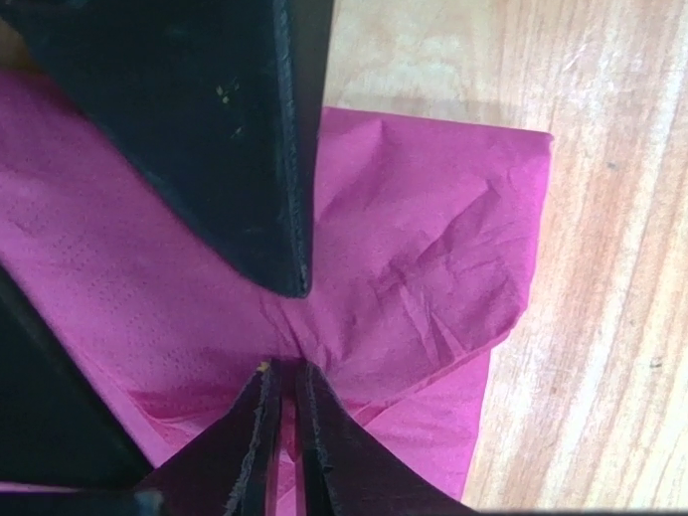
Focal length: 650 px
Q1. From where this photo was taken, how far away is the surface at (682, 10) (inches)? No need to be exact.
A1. It's roughly 6 inches from the lens.

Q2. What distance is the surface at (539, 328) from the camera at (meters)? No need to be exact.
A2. About 0.15 meters from the camera.

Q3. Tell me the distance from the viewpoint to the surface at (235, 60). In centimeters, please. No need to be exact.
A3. Depth: 10 centimeters.

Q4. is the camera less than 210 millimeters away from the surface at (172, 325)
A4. Yes

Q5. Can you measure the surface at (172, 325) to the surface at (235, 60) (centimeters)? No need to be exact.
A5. It comes to 7 centimeters.

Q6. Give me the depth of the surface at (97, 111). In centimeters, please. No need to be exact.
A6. It's 12 centimeters away.

